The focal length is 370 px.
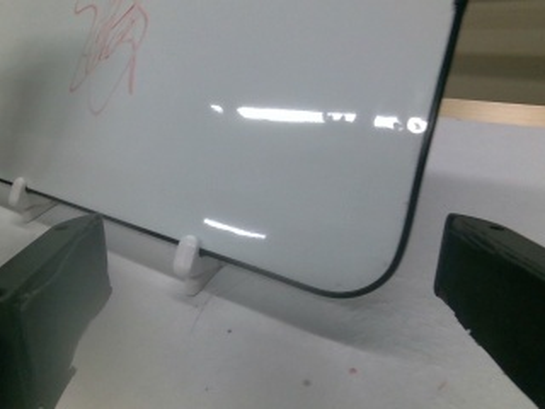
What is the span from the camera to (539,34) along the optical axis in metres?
1.24

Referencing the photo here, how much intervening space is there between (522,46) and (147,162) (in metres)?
1.45

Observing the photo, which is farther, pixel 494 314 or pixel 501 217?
pixel 501 217

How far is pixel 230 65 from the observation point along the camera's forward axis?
8.14 inches

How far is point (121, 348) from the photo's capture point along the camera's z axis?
18.7cm

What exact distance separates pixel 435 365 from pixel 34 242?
17.1 centimetres

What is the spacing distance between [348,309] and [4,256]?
9.38 inches

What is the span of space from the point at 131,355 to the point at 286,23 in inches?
7.51

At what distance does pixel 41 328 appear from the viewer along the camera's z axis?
61 millimetres

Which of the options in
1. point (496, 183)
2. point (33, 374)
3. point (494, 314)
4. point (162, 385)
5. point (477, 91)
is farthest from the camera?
point (477, 91)

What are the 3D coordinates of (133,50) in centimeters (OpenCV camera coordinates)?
(-9.2, -10.3, 23.7)

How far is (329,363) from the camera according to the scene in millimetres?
176

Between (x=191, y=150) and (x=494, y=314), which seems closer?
(x=494, y=314)

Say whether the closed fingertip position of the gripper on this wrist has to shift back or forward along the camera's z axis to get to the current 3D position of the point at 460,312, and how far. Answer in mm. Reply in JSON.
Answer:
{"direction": "back", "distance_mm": 21}

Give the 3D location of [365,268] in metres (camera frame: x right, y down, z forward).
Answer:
(0.041, 0.029, 0.171)

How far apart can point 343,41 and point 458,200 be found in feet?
0.48

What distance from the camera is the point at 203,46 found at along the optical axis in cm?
21.5

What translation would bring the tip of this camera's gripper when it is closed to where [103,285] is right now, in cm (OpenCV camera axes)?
(-3.9, 1.3, -2.7)

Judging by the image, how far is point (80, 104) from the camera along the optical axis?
25.2cm

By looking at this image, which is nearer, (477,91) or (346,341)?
(346,341)

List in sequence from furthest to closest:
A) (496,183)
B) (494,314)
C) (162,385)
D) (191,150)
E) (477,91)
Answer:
(477,91)
(496,183)
(191,150)
(162,385)
(494,314)

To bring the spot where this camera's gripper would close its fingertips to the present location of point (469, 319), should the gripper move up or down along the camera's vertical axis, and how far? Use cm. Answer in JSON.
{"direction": "down", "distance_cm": 2.0}

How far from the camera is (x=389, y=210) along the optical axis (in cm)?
16.9

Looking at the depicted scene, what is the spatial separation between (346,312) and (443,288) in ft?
0.35

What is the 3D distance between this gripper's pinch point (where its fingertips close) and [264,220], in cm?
7.7

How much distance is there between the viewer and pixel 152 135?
0.22m

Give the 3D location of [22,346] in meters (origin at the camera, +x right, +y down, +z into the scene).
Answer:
(-0.041, 0.023, 0.056)
